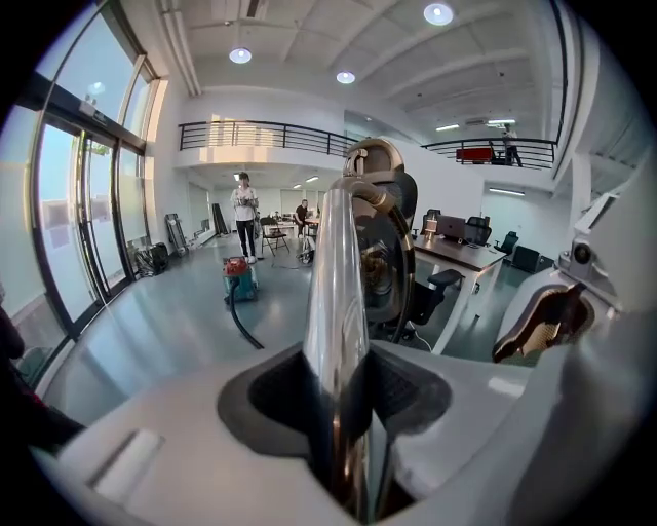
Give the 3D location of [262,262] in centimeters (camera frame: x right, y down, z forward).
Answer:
(-128.6, -3.4, 274.1)

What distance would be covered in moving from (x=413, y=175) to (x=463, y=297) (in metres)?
4.369

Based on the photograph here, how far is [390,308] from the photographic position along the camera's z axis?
0.623m

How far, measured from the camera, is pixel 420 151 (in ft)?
11.073

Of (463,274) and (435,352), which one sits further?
(435,352)

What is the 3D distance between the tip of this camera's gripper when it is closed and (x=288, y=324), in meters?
1.326

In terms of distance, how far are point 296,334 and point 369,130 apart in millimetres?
8326

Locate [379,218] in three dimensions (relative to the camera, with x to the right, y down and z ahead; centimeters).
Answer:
(18.4, -17.8, 57.2)

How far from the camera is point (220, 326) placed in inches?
45.54

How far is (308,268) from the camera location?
8.387ft

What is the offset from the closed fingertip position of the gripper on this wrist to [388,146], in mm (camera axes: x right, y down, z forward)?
(190, -464, 337)

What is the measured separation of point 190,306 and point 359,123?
8.068 meters

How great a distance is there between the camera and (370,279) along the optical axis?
704 millimetres

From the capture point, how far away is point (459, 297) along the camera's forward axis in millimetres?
668

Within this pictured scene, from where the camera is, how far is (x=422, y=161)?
11.144 ft

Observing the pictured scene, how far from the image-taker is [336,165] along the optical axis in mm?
4857

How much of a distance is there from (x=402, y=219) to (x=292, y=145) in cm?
535.7

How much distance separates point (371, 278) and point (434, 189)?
13.247 feet

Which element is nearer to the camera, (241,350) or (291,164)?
(241,350)

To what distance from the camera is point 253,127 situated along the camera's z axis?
3331mm

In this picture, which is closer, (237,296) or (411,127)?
(237,296)

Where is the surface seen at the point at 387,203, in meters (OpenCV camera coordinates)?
(0.116, -0.126, 0.301)

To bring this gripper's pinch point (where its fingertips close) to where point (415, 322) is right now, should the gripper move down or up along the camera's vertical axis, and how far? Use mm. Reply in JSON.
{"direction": "down", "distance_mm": 239}

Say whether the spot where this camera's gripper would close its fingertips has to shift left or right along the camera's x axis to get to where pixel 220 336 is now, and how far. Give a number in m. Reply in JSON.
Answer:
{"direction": "left", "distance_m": 0.927}

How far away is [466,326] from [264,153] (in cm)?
562.4

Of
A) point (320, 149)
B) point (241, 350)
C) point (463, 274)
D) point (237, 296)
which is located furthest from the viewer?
point (320, 149)

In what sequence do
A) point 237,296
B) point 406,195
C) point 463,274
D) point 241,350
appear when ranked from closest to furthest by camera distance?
point 406,195 < point 463,274 < point 241,350 < point 237,296
